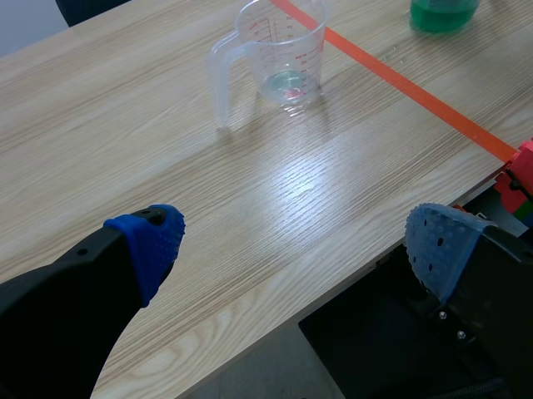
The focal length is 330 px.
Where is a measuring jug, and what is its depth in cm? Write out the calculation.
Position in the image: (281, 50)
Edges: (210, 61), (320, 61)
Apparent size = 320 - 210 = 110 px
Real size: about 11.1 cm
Distance from the camera = focal length * real size / apparent size = 330 * 11.1 / 110 = 33.3 cm
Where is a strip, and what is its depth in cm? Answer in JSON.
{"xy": [437, 107], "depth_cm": 34.2}
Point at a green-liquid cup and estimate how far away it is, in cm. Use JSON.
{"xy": [431, 16], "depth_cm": 38.9}
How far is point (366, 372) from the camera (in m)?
0.434
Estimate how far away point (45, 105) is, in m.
0.438
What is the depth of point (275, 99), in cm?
37.1
